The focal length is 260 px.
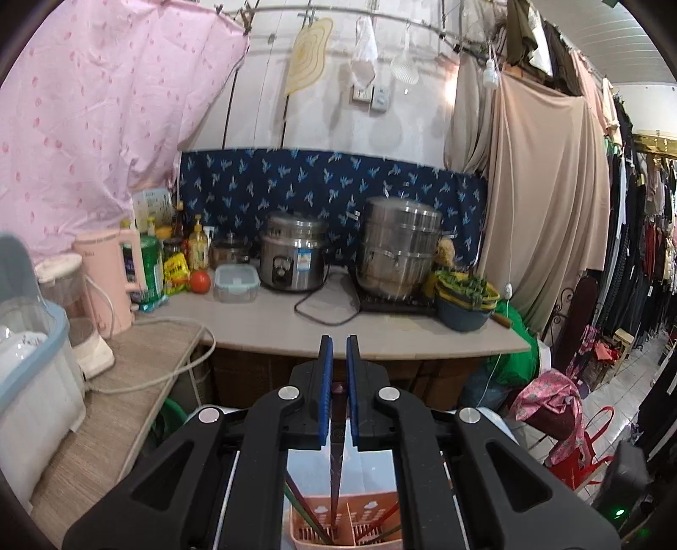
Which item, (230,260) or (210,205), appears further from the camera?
(210,205)

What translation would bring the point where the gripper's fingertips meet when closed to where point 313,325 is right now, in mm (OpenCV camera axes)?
(-73, 111, 608)

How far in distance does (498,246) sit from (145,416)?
1358 mm

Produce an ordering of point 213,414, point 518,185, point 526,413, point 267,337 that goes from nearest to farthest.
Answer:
point 213,414 < point 267,337 < point 526,413 < point 518,185

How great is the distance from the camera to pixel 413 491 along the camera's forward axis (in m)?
0.038

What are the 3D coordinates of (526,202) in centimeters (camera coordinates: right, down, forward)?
(88.4, -34.0, 96.5)

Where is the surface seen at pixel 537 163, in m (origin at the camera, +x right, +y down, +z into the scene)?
(0.950, -0.534, 0.894)

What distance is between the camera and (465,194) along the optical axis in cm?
107.2

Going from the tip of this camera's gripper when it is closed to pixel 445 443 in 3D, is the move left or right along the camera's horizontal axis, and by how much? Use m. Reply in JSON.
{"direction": "right", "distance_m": 0.031}

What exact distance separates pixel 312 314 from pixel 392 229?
0.357m

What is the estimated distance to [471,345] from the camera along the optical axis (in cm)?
72.7

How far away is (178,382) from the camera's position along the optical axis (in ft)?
1.937

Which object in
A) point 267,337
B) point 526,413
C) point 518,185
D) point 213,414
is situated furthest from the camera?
point 518,185

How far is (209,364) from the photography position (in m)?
0.759

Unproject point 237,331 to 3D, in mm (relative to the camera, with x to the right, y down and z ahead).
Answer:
(-272, 152, 645)

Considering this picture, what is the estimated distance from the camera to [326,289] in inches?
38.93

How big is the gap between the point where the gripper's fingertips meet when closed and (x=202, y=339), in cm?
56.6

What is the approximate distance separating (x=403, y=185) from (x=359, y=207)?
22.3 cm

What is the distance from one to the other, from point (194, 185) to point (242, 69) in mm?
631

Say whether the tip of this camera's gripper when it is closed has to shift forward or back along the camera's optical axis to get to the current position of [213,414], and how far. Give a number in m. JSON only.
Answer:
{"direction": "back", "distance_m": 0.069}

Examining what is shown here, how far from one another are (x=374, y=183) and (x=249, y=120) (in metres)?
0.665

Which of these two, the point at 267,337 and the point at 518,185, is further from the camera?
the point at 518,185

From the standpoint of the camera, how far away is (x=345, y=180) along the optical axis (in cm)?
105.1

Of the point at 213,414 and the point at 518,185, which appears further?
the point at 518,185

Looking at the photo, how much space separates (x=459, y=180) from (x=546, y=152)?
0.524 m

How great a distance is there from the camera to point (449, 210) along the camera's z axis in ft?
3.627

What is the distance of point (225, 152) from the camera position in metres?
0.960
